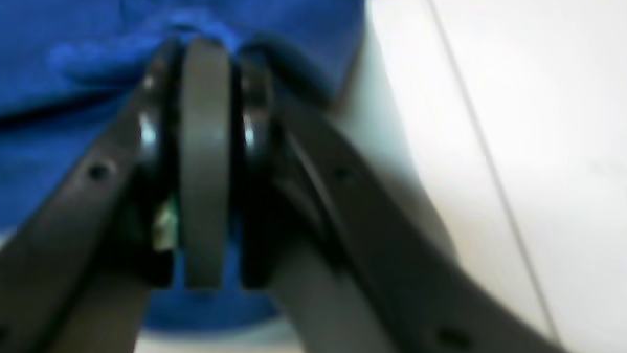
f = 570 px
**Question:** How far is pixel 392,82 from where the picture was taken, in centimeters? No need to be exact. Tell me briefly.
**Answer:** The camera is separated from pixel 392,82 by 23 cm.

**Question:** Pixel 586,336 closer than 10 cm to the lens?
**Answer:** Nope.

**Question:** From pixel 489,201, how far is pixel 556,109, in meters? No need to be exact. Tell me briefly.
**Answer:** The segment joining pixel 489,201 and pixel 556,109 has a length of 0.04 m.

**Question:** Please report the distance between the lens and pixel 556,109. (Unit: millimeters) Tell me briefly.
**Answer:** From the viewpoint of this photo, pixel 556,109 is 215 mm away.

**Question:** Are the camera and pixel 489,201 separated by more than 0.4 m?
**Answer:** Nope.

